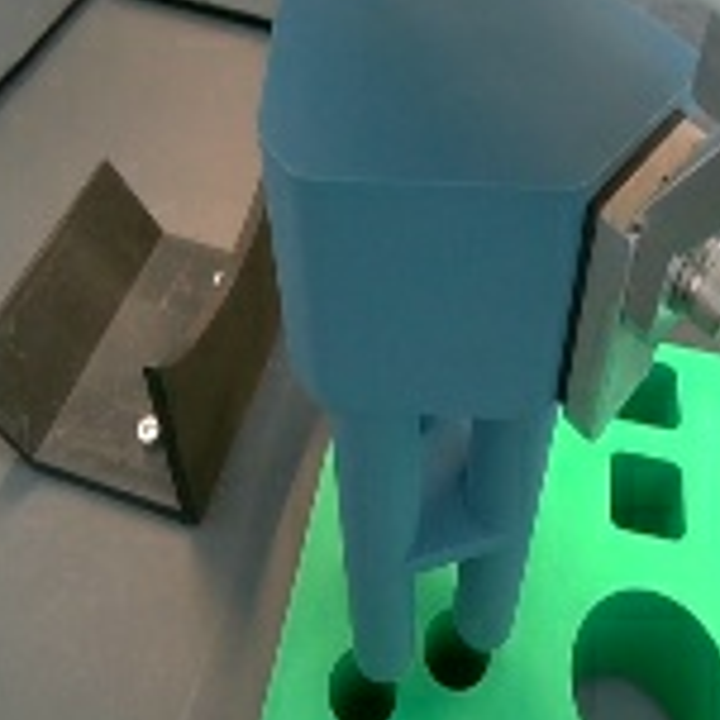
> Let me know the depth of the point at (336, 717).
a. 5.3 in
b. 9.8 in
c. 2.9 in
b. 9.8 in
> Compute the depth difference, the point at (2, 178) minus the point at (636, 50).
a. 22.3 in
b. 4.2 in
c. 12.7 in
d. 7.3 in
c. 12.7 in
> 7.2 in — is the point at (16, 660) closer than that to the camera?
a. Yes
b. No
b. No
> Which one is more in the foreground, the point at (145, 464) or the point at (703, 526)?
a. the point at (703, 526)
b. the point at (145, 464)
a. the point at (703, 526)
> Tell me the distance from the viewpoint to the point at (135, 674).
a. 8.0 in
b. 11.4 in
b. 11.4 in
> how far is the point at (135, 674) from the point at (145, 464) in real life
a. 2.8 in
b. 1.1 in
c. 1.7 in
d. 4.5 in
a. 2.8 in
